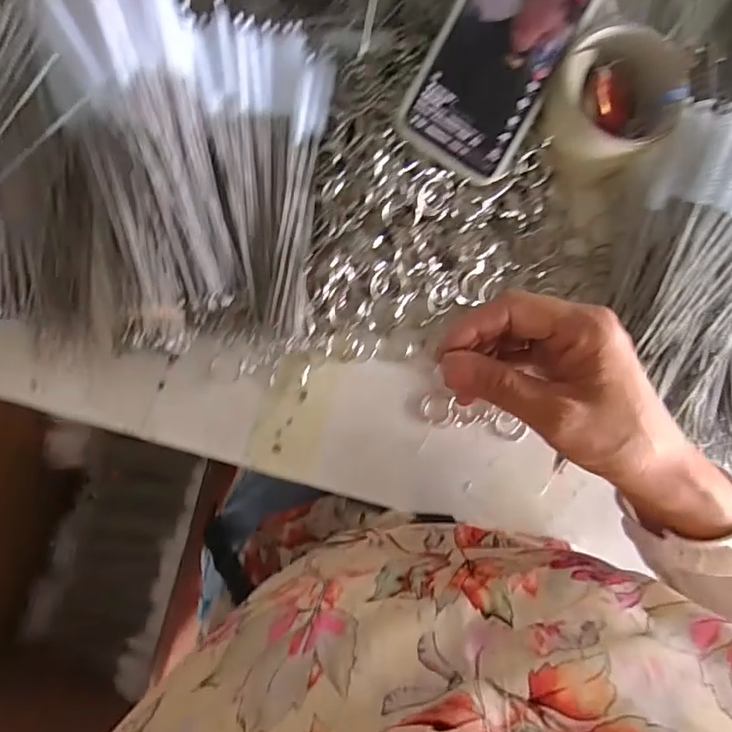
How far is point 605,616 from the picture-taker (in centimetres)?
23.4

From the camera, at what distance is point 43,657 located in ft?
2.754

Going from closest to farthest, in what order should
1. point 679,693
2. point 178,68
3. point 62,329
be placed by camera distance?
point 679,693 < point 178,68 < point 62,329

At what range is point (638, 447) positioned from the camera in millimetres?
227

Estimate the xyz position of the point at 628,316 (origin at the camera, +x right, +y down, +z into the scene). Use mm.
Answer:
(186, -36, 364)

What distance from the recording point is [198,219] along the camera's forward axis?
34.5 cm

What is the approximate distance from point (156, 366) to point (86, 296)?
0.071 metres

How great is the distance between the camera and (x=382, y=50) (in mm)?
343

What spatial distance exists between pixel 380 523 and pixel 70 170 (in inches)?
12.76

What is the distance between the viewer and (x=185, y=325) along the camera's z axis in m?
0.367

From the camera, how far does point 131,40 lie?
0.983 feet

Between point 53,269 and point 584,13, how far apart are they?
393 millimetres

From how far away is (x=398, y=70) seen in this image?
1.128 feet

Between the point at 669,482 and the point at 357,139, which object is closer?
the point at 669,482

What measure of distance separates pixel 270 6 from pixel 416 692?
16.50 inches

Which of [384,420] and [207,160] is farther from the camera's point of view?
[384,420]

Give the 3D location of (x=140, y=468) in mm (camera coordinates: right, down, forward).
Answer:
(-366, 164, 889)

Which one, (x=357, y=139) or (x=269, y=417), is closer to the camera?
(x=357, y=139)

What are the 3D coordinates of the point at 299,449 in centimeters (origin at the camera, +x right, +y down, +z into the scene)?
(-4.8, 5.8, 38.7)

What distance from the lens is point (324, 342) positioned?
0.384 meters

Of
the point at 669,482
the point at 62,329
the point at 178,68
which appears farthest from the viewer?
the point at 62,329

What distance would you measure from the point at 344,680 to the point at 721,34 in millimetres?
507

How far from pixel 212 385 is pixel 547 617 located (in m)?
0.259
